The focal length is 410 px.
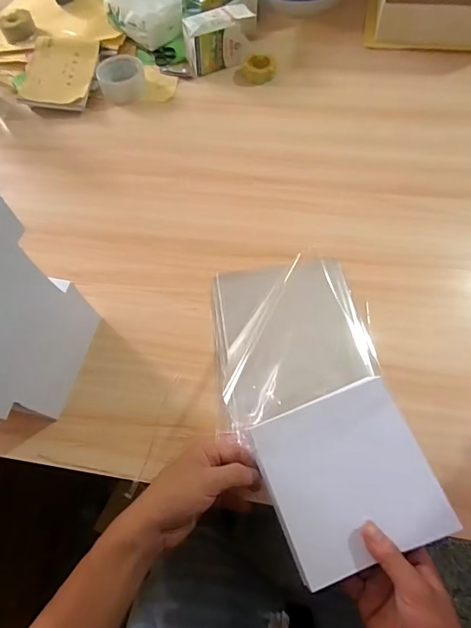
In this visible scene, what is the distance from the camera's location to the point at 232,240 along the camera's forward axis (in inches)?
25.84

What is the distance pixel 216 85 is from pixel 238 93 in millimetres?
49

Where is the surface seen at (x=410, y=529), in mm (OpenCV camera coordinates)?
(161, 199, 393)

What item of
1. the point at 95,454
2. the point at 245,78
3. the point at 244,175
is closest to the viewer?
the point at 95,454

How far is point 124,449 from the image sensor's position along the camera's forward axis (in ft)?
1.66

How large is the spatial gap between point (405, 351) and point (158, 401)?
339 mm

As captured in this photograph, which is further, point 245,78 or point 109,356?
point 245,78

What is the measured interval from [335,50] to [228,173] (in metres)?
0.37

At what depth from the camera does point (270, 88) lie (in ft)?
2.65

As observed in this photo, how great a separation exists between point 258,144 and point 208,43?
221 millimetres

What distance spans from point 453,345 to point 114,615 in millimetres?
499

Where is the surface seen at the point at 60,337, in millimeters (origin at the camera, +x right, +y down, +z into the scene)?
(-213, 28, 496)

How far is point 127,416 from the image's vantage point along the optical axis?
52.6cm

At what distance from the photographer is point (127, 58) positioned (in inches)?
31.56

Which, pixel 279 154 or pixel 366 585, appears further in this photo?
pixel 279 154

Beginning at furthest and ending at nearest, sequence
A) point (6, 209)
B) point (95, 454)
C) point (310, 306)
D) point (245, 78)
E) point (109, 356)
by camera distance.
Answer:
1. point (245, 78)
2. point (310, 306)
3. point (109, 356)
4. point (95, 454)
5. point (6, 209)

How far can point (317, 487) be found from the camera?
41.3cm

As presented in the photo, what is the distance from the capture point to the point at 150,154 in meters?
0.75

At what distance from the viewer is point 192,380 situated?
0.55 metres

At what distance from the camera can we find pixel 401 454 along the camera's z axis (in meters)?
0.41

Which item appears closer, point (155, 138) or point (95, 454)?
point (95, 454)

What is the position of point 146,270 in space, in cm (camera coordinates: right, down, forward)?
(-14.1, -6.9, 63.9)

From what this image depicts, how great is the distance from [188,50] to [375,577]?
2.960 ft
